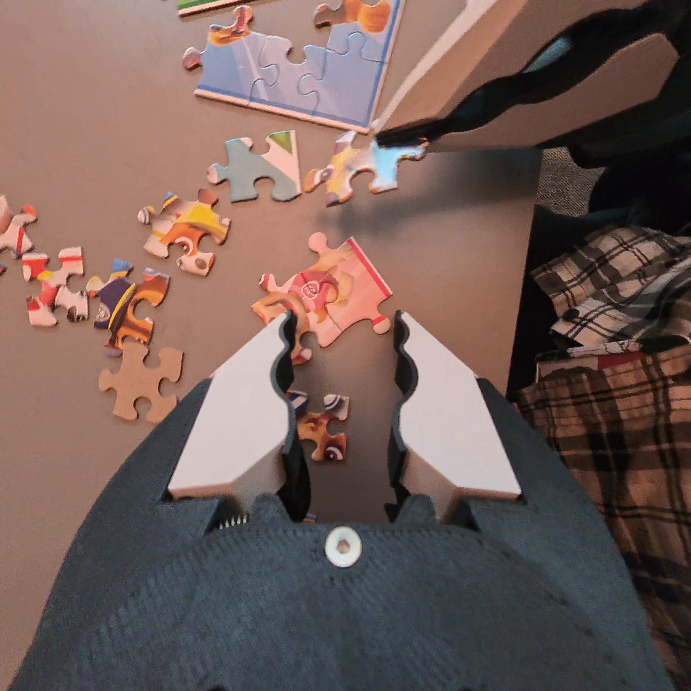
further back: the brown table at (448, 243) or the spot at pixel (328, 680): brown table at (448, 243)
more distant of the puzzle at (299, 71) / the spot at pixel (588, 478): spot at pixel (588, 478)
depth separation the spot at pixel (162, 561) to the spot at pixel (30, 361) (millimetres): 113
the spot at pixel (305, 203) range from camera (millimetres): 156
the spot at pixel (478, 80) z distance from camera (millimetres): 98
